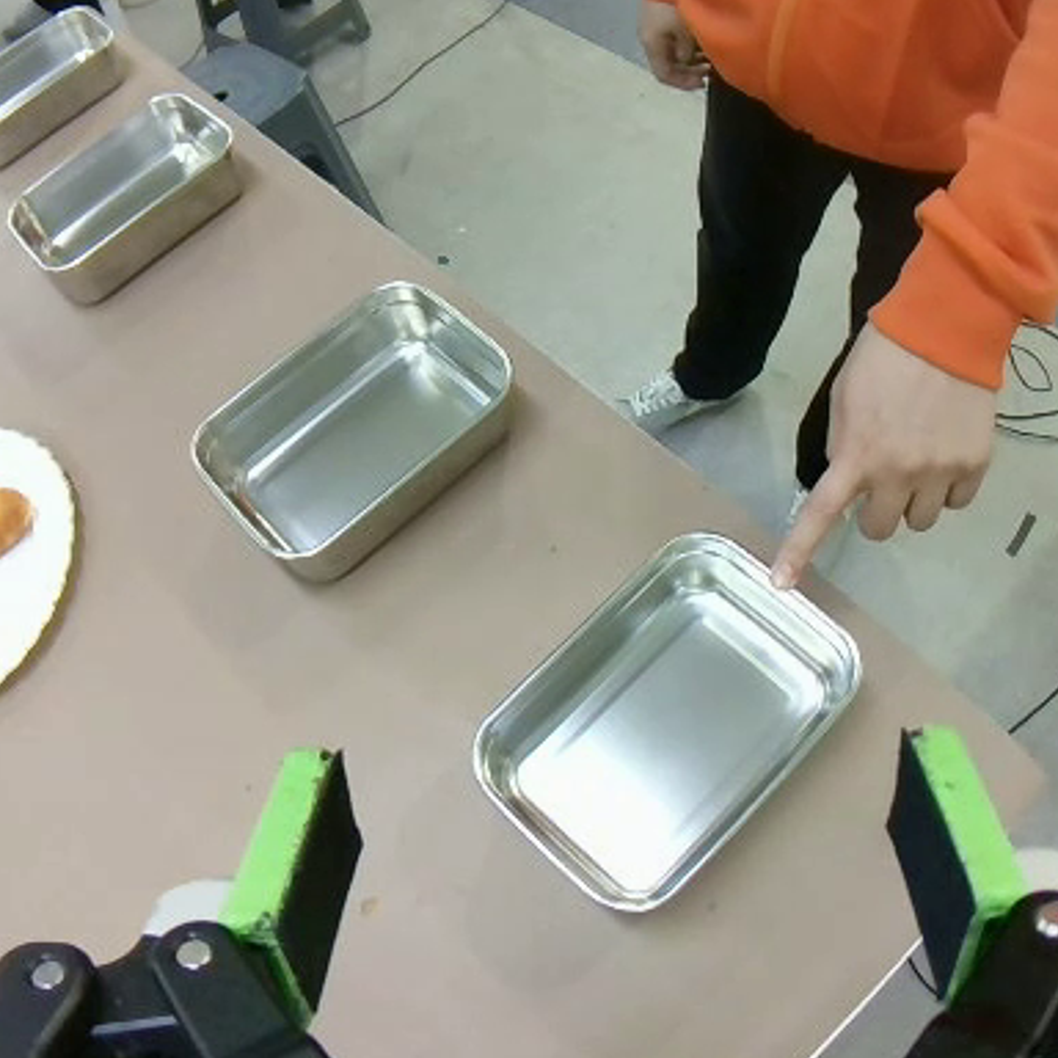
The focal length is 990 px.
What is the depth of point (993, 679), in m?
1.437
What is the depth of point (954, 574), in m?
1.526
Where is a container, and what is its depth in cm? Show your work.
Position in the image: (668, 734)
Edges: (540, 848), (795, 592)
Size in pixels = sqrt((795 - 540)^2 + (848 - 592)^2) = 361 px
Real size ≈ 18.8 cm
Depth = focal length * real size / size in pixels = 990 * 18.8 / 361 = 51.6 cm
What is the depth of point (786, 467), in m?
1.647
